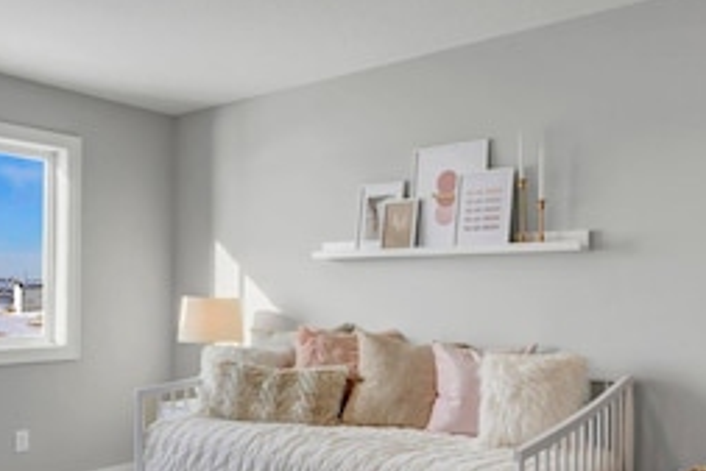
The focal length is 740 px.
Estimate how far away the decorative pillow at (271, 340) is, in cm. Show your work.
Edges: (281, 311), (281, 363)
Real span ≈ 30.7 cm
Span in pixels = 363 - 311 = 52 px
Distance = focal length * real span / span in pixels = 740 * 30.7 / 52 = 436.9 cm
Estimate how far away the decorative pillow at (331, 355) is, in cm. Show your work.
Edges: (295, 351), (358, 351)
Real span ≈ 32.5 cm
Span in pixels = 358 - 295 = 63 px
Distance = focal length * real span / span in pixels = 740 * 32.5 / 63 = 381.7 cm
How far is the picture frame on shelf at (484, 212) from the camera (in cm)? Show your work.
Edges: (484, 169), (484, 248)
Real span ≈ 37.1 cm
Span in pixels = 248 - 169 = 79 px
Distance = focal length * real span / span in pixels = 740 * 37.1 / 79 = 347.5 cm
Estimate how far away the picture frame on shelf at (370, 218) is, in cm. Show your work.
Edges: (369, 181), (362, 249)
Real span ≈ 36.2 cm
Span in pixels = sqrt((369 - 362)^2 + (249 - 181)^2) = 68 px
Distance = focal length * real span / span in pixels = 740 * 36.2 / 68 = 393.9 cm
